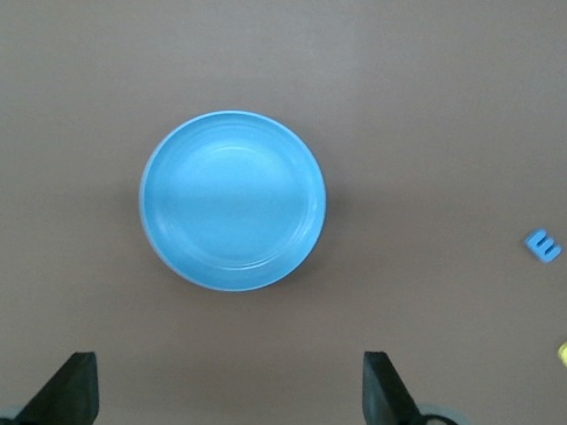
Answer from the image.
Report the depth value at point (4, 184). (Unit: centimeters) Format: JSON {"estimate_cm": 48.8}
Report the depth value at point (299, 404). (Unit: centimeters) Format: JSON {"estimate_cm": 56.0}
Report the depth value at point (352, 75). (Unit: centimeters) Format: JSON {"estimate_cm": 48.0}
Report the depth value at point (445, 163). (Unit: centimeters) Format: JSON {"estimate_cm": 50.6}
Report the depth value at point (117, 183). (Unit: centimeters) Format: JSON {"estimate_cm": 49.4}
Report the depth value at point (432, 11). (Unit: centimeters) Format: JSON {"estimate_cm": 46.9}
